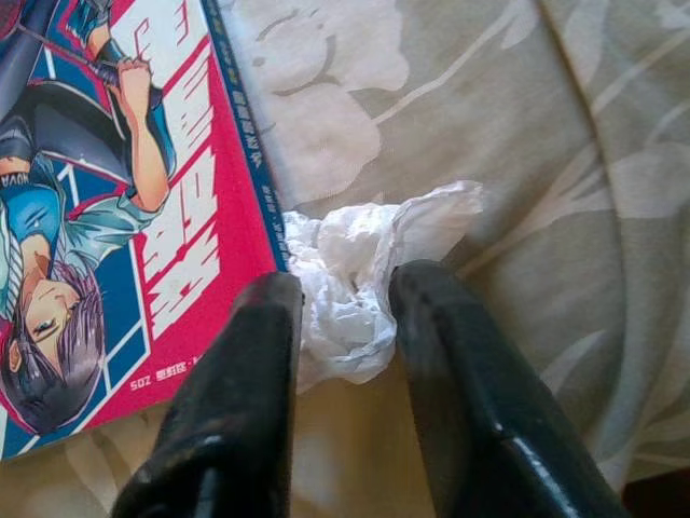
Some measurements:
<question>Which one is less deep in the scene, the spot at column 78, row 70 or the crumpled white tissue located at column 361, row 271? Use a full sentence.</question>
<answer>In this photo, of the spot at column 78, row 70 and the crumpled white tissue located at column 361, row 271, the one closer to the camera is the crumpled white tissue located at column 361, row 271.</answer>
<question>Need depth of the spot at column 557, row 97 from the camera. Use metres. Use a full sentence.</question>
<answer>The camera sees the spot at column 557, row 97 at a depth of 0.111 metres.</answer>
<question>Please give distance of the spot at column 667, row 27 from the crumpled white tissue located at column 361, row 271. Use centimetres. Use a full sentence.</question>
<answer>The straight-line distance between the spot at column 667, row 27 and the crumpled white tissue located at column 361, row 271 is 9.6 centimetres.</answer>
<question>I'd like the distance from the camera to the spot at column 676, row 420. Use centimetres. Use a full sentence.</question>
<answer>The estimated depth of the spot at column 676, row 420 from the camera is 10.4 centimetres.</answer>
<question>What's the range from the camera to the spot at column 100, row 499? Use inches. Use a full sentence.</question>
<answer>The range from the camera to the spot at column 100, row 499 is 5.8 inches.</answer>
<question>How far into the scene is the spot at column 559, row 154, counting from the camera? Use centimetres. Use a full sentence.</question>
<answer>The distance between the lens and the spot at column 559, row 154 is 10.9 centimetres.</answer>
